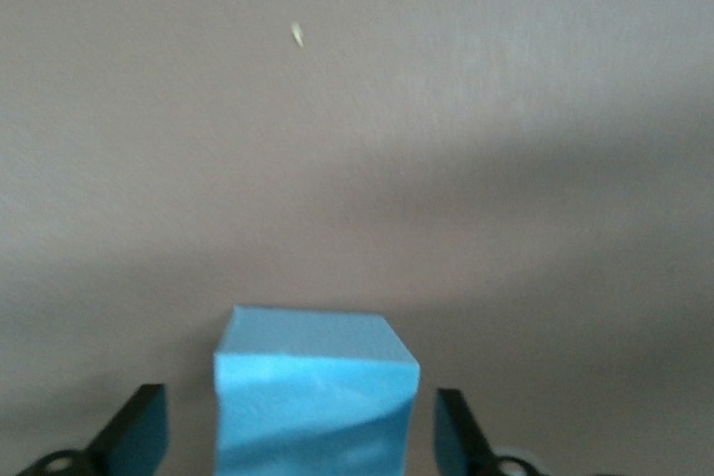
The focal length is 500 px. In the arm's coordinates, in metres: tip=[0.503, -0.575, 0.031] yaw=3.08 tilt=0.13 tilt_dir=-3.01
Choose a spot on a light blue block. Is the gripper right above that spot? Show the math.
Light blue block: pixel (309, 434)
Going straight down, the gripper lands at: (301, 421)
Offset right in the image ≈ 0.001 m
Offset up in the image ≈ 0.004 m
Image right, in the arm's axes = (cos(yaw), sin(yaw)) = (cos(3.08), sin(3.08)) = (-0.998, 0.062)
Image up, in the arm's axes = (-sin(yaw), cos(yaw)) = (-0.062, -0.998)
Move = offset right · image right + offset up · image up = 0.001 · (-0.998, 0.062) + 0.004 · (-0.062, -0.998) = (-0.001, -0.004) m
Goal = tip + move = (0.503, -0.575) + (-0.001, -0.004) = (0.502, -0.579) m
Distance to move = √((-0.001)² + (-0.004)²) = 0.004 m
Lined up (within 0.02 m)? 0.004 < 0.02, so yes
